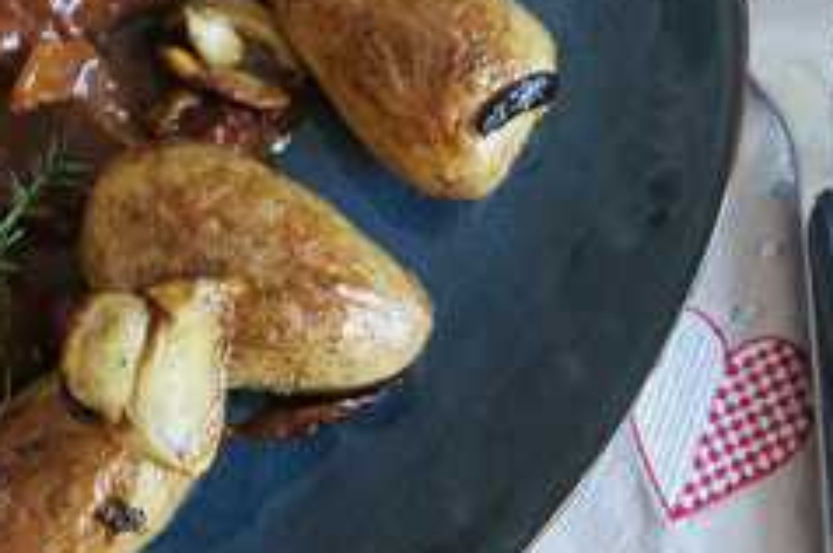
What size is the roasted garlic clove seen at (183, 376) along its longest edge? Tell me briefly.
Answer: The length of the roasted garlic clove seen at (183, 376) is about 3.3 cm.
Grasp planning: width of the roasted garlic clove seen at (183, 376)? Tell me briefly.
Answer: The estimated width of the roasted garlic clove seen at (183, 376) is 1.6 cm.
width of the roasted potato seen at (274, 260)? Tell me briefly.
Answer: To grasp the roasted potato seen at (274, 260), the gripper must open about 3.6 cm.
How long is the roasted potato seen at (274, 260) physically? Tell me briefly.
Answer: The overall length of the roasted potato seen at (274, 260) works out to 6.7 cm.
